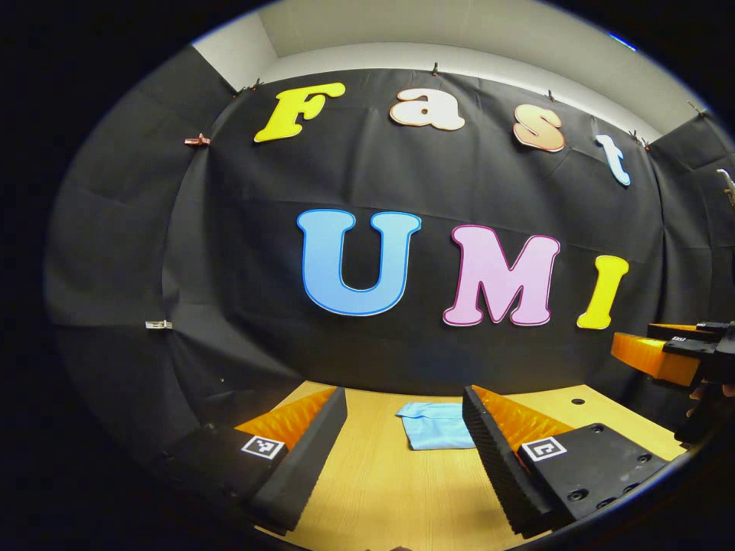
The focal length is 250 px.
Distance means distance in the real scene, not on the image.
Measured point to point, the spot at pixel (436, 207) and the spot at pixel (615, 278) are 27 in apart.
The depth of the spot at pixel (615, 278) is 20 in.
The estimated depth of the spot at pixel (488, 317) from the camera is 24 in.
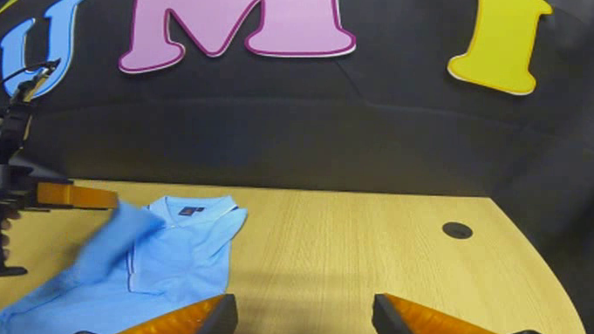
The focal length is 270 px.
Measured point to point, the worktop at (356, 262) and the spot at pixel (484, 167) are 15 in apart.
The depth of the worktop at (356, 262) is 14 in.
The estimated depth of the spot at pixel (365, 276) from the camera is 12 in.
